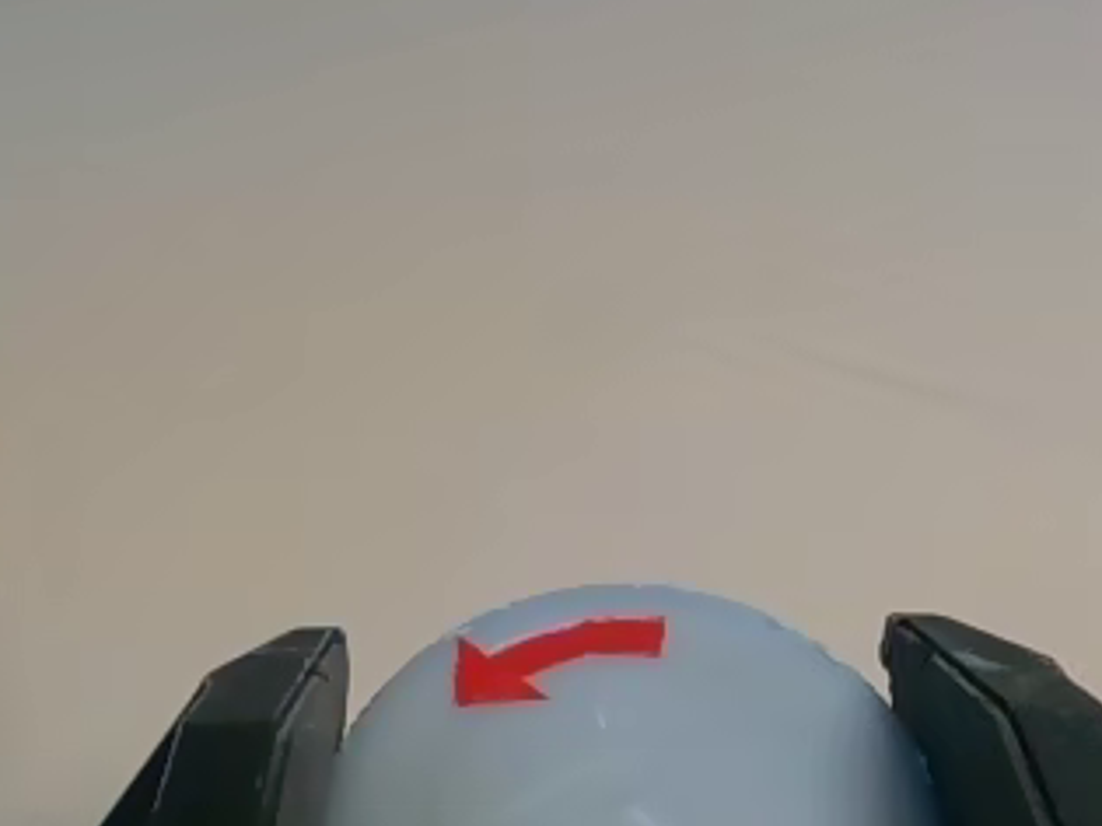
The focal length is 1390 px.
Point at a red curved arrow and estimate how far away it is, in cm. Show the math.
Pixel: (561, 656)
Edges: (453, 677), (663, 642)
Size in pixels = √((663 - 453)² + (677 - 642)²) = 213 px
Actual size ≈ 1.8 cm
Distance from the camera = focal length × actual size / size in pixels = 1390 × 1.8 / 213 = 11.7 cm
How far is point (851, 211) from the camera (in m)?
0.550
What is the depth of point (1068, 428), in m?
0.431
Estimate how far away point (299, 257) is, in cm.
51.3
